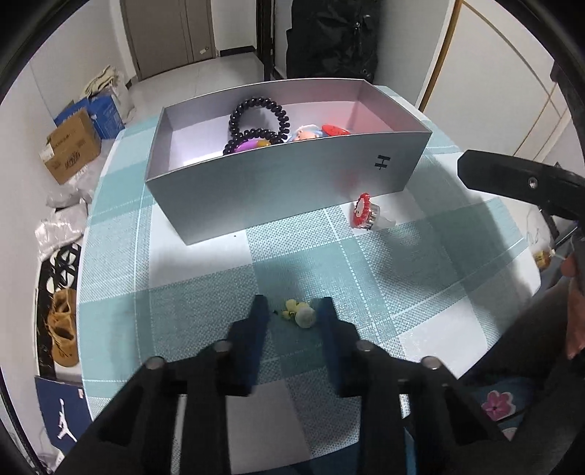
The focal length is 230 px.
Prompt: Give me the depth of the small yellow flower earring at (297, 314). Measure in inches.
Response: 4.6 inches.

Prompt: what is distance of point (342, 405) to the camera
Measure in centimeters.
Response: 9.9 centimeters.

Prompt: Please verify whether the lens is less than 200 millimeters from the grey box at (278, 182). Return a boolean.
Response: True

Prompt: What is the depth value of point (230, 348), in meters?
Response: 0.078 meters.

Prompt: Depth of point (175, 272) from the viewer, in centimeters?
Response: 13.4 centimeters.

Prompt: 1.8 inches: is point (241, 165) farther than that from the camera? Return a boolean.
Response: True

